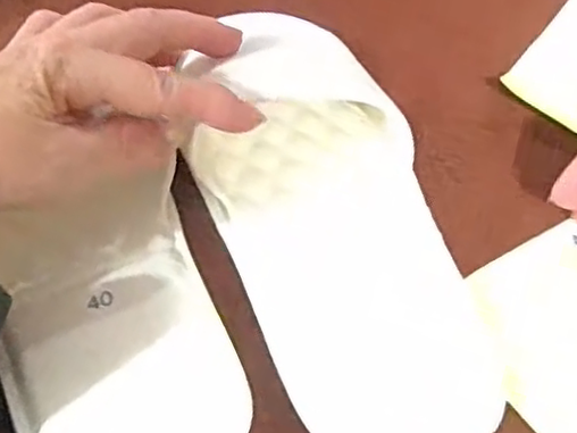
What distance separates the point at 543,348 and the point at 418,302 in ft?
0.156

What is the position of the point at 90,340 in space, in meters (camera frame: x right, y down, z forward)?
(-0.075, 0.047, 0.282)

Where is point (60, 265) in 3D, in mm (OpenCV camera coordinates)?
(-93, 20, 301)

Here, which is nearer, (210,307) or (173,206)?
(210,307)

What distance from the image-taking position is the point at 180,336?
10.98 inches

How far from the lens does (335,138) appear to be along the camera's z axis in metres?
0.356

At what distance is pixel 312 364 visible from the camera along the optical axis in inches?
11.37

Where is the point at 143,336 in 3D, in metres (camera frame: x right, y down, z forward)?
(-0.054, 0.045, 0.282)

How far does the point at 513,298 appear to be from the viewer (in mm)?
316

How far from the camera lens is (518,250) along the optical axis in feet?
1.083

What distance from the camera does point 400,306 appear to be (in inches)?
12.18

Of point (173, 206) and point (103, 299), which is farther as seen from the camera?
point (173, 206)

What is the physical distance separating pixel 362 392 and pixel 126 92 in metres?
0.139

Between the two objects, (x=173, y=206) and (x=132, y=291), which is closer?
(x=132, y=291)

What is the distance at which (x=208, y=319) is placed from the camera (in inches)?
11.34

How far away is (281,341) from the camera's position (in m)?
0.292

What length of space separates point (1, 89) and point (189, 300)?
0.106 meters

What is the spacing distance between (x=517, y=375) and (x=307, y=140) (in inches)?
5.19

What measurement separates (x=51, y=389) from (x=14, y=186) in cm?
7.4

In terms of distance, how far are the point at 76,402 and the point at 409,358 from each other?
123mm

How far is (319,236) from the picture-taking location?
32.3 centimetres
